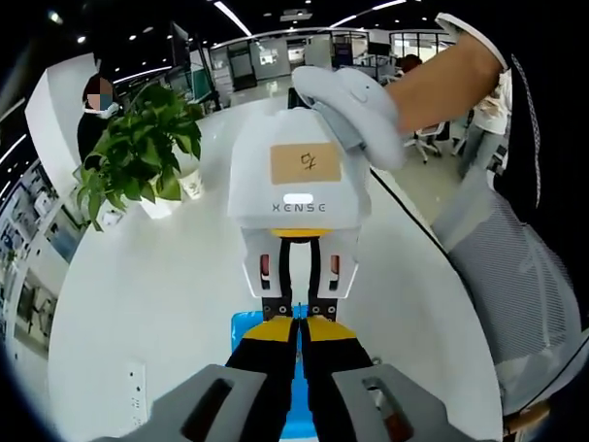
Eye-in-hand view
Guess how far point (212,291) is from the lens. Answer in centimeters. Approx. 32 centimeters.
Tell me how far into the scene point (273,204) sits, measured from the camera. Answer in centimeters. Approx. 7 centimeters.
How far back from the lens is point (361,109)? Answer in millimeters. Approx. 69 millimeters.
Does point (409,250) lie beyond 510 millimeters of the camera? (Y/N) N.
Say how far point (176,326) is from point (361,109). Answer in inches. Approx. 15 inches.
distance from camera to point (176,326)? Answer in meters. Approx. 0.28 meters.
